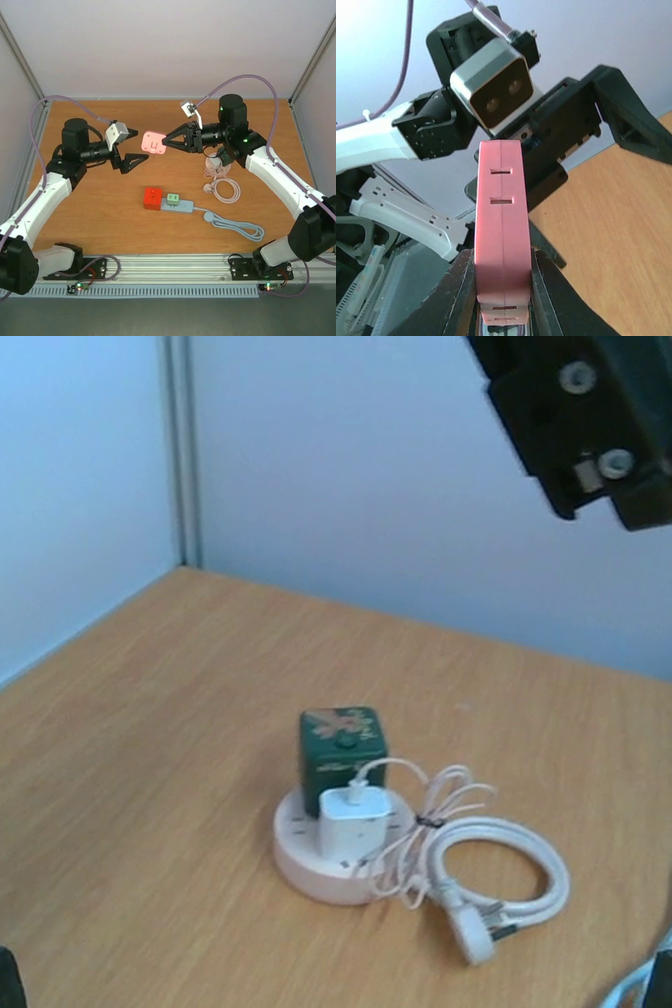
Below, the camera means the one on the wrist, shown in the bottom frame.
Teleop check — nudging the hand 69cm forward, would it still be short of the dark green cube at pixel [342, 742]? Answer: No
